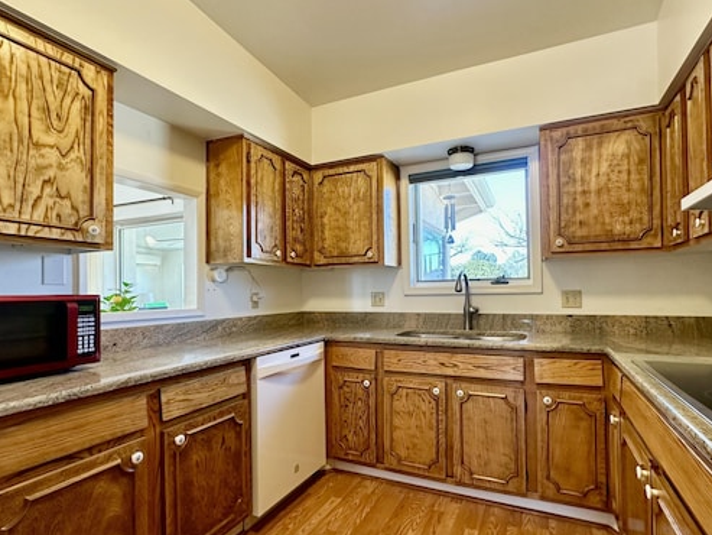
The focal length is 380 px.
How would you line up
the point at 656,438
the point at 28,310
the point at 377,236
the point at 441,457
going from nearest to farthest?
the point at 656,438 → the point at 28,310 → the point at 441,457 → the point at 377,236

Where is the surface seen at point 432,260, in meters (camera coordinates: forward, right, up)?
(2.75, 0.57, 0.04)

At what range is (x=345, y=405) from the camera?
2.32 metres

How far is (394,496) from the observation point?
2060 millimetres

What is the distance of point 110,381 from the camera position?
125cm

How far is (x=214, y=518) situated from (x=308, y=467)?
2.19ft

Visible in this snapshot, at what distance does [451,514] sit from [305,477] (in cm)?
82

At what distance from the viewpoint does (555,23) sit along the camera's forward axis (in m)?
1.95

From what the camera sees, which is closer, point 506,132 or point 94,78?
point 94,78

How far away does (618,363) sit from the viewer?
1.40 metres

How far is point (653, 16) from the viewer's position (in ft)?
6.13

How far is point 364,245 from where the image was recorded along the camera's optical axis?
8.42 feet

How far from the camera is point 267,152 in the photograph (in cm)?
241

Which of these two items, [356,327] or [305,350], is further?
[356,327]

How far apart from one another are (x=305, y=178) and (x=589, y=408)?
2.21m

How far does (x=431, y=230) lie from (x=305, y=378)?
4.53 feet

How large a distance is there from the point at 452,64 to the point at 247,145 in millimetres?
1306

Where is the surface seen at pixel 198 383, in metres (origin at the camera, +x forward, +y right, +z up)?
(1.57, -0.63, -0.48)

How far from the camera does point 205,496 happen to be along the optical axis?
1571mm

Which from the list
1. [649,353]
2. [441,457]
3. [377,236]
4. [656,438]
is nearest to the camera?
[656,438]

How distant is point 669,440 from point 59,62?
2.23 m

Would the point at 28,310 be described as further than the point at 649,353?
No

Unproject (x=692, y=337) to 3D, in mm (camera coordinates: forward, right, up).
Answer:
(1913, 1815, -379)
